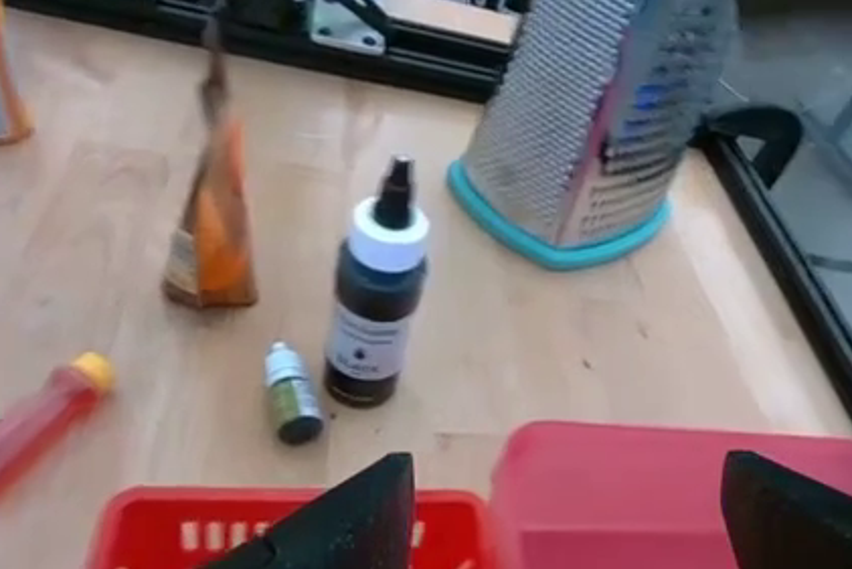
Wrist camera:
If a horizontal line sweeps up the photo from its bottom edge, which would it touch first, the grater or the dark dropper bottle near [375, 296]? the dark dropper bottle
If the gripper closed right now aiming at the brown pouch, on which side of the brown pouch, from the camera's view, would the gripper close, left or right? right
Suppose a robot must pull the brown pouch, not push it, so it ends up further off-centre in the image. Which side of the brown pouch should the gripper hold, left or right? left
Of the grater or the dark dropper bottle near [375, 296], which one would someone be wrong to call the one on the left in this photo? the grater
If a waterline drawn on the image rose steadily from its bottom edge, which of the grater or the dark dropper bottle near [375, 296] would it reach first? the dark dropper bottle
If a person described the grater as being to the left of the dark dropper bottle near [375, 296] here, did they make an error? yes
